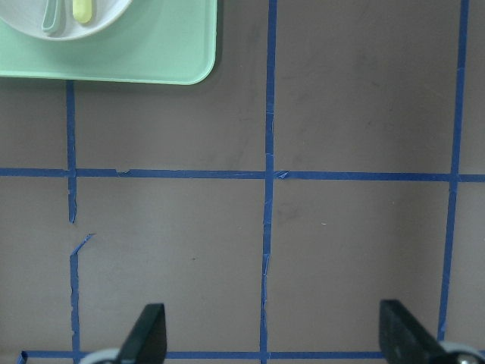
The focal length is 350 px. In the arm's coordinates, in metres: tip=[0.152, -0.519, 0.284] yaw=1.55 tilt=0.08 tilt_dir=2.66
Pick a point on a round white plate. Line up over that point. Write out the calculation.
Round white plate: pixel (23, 14)
Going straight down, the gripper lands at: (247, 222)
Offset right in the picture ≈ -0.258 m
Offset up in the picture ≈ 0.255 m
Picture right, in the arm's axes = (cos(yaw), sin(yaw)) = (cos(1.55), sin(1.55)) = (0.021, 1.000)
Picture up, in the arm's axes = (-sin(yaw), cos(yaw)) = (-1.000, 0.021)
Move = offset right * picture right + offset up * picture up = -0.258 * (0.021, 1.000) + 0.255 * (-1.000, 0.021) = (-0.260, -0.253) m
Goal = tip + move = (0.152, -0.519) + (-0.260, -0.253) = (-0.108, -0.772) m
Length of the move = sqrt((-0.260)^2 + (-0.253)^2) = 0.363 m
Lined up already (within 0.02 m)? 0.363 >= 0.02, so no
